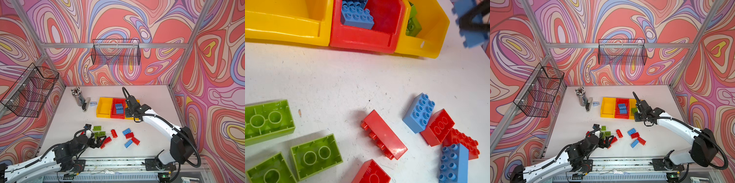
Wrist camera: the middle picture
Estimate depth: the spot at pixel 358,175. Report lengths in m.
Around 0.183 m

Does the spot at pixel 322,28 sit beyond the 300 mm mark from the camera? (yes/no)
No

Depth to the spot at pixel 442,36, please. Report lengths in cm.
Around 35.8 cm

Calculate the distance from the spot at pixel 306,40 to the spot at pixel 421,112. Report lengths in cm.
Around 20.3 cm

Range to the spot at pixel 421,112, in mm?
Around 279 mm

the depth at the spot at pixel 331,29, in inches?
Around 9.0 in

